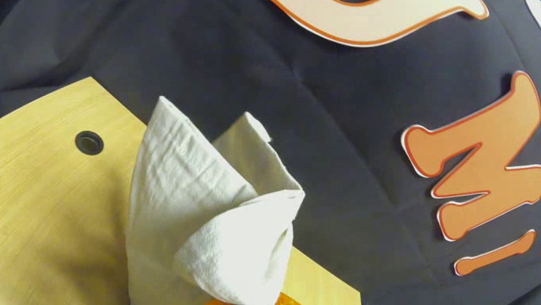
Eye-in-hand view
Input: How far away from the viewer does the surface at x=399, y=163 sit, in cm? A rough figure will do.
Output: 42 cm
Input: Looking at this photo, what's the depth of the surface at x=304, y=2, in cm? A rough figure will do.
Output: 32 cm
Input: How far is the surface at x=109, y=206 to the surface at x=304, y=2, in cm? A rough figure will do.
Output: 50 cm
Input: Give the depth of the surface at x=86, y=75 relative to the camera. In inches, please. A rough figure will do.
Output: 19 in
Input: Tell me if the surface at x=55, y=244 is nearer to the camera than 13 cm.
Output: No
